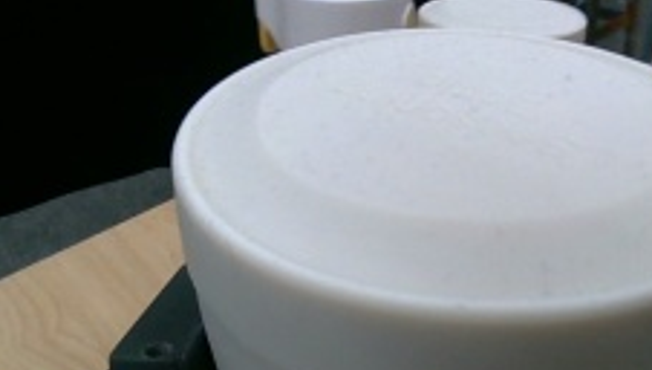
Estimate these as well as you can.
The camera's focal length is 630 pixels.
white lid position in the image: (474, 174)
range pixel (116, 238) to pixel (584, 163): 57.9 centimetres.
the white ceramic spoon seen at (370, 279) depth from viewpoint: Not in the image.
